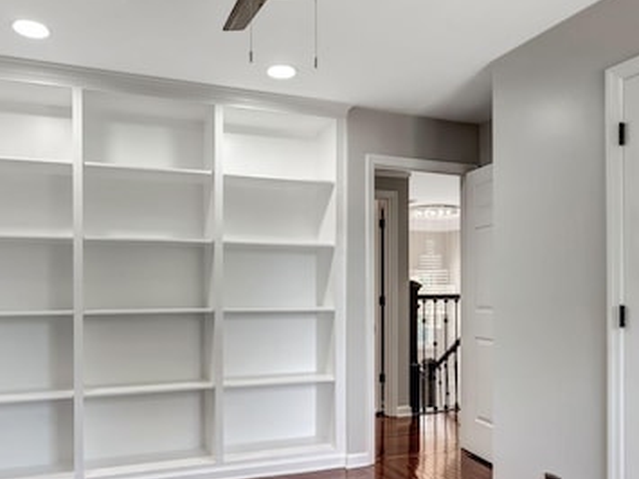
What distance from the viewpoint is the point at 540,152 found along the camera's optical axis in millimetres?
2799

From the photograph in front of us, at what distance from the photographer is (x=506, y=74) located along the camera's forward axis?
9.98 ft

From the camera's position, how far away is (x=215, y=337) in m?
3.29

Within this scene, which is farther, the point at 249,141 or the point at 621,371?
the point at 249,141

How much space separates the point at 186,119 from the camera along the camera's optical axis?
3.61 m

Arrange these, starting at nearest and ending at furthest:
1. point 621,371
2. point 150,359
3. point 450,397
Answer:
point 621,371
point 150,359
point 450,397

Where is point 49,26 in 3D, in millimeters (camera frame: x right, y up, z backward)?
(-1277, 996, -2531)

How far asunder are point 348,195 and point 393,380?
2237mm

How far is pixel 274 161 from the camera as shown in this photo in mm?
3875

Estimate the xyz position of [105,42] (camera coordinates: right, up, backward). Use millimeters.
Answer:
(-1083, 981, -2718)

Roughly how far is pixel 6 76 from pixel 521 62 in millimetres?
2713

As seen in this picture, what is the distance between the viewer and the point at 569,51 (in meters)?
2.68

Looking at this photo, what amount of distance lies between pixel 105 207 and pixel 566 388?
109 inches

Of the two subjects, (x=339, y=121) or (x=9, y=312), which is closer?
(x=9, y=312)

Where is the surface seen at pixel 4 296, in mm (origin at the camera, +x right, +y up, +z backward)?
(-1856, -334, -3003)

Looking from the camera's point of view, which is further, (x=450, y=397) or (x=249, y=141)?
(x=450, y=397)

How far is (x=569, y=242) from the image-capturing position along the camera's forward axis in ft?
8.55

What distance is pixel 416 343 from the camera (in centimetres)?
545

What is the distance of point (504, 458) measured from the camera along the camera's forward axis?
2.88 metres

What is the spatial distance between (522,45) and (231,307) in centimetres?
226

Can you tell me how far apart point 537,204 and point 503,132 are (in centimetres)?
48

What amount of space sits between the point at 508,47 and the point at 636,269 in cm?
131

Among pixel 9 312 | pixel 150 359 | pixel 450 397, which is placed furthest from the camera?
pixel 450 397
